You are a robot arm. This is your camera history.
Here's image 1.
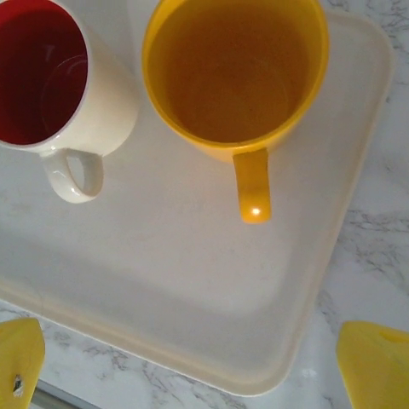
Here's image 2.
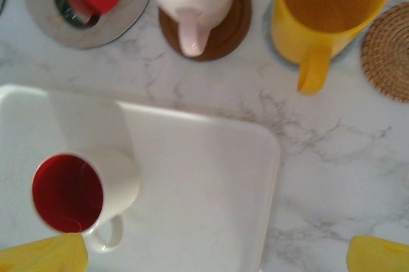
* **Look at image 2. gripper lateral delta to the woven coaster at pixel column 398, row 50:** 0.192m right.
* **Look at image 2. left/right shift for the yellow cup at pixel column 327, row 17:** 0.119m right.
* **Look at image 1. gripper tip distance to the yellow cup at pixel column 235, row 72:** 0.190m.
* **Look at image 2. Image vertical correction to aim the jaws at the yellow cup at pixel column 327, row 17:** Up.
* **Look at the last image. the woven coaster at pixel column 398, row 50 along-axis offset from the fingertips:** 0.228m.
